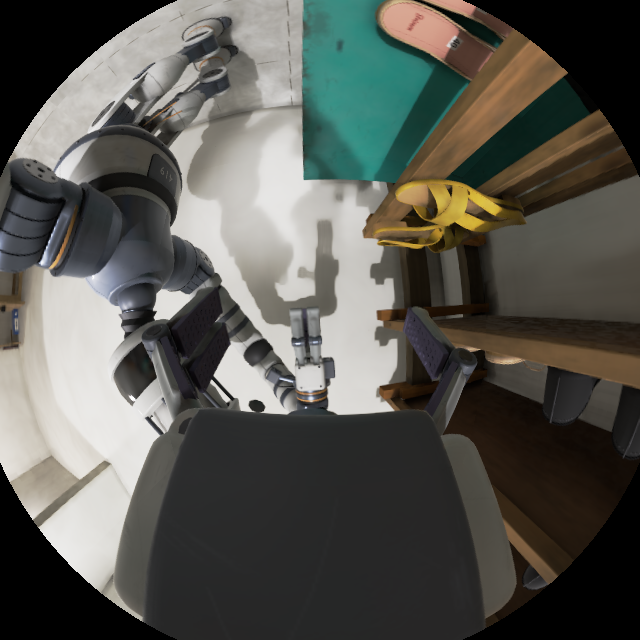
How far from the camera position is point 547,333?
16.7 centimetres

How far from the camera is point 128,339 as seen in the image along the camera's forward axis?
19.3 cm

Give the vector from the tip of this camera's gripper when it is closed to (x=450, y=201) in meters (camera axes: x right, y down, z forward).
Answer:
(0.168, -0.148, 0.069)

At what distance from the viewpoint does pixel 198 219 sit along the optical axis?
0.737 m

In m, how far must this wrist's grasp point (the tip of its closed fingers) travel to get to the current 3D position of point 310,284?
0.659

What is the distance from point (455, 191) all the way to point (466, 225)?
8.9cm

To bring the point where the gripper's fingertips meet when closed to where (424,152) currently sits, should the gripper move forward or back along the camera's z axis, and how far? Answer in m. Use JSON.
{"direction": "forward", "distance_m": 0.029}

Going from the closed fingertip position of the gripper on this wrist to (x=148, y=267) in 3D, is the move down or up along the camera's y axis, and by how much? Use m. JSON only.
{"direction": "up", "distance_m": 0.074}

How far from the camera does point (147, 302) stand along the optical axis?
24.1 centimetres

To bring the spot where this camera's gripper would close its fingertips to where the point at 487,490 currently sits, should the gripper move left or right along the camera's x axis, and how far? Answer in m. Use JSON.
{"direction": "right", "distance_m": 0.038}

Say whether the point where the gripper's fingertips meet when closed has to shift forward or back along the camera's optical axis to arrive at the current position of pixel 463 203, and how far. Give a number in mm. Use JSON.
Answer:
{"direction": "forward", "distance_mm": 66}

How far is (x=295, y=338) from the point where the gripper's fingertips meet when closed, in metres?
0.188

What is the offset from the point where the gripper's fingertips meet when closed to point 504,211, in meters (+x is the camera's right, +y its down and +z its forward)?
(0.265, -0.153, 0.057)

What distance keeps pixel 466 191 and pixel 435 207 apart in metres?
0.072

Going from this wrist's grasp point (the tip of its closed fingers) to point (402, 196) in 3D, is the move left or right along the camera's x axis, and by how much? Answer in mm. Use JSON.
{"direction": "right", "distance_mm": 115}

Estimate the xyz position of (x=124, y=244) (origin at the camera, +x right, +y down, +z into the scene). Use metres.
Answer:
(-0.257, -0.099, 0.180)

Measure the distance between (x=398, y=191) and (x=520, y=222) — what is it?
22.3cm

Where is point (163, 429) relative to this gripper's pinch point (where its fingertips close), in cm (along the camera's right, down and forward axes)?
(-21.7, 15.5, 7.8)

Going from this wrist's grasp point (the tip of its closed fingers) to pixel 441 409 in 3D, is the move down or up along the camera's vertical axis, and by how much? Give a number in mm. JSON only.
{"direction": "down", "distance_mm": 33}

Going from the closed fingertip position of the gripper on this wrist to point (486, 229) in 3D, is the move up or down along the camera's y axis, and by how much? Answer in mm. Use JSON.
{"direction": "up", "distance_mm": 142}
